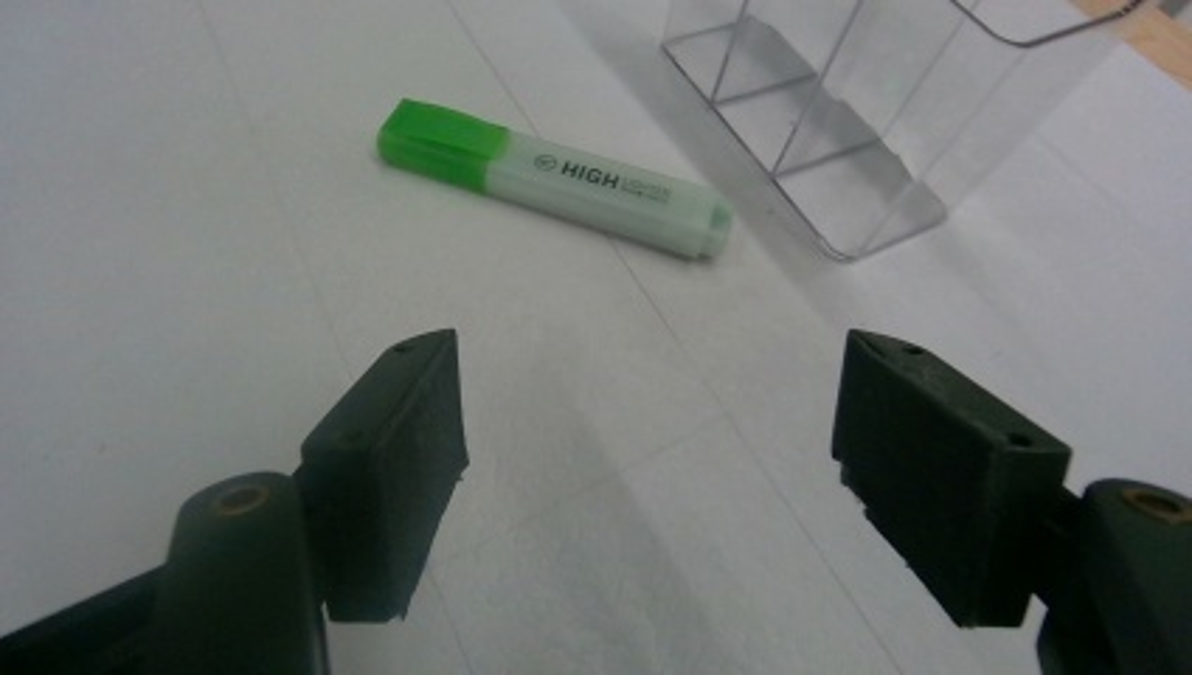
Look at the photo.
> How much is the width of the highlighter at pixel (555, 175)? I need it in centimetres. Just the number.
2.3
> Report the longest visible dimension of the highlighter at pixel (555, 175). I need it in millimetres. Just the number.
120
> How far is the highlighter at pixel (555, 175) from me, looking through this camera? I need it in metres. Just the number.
0.202
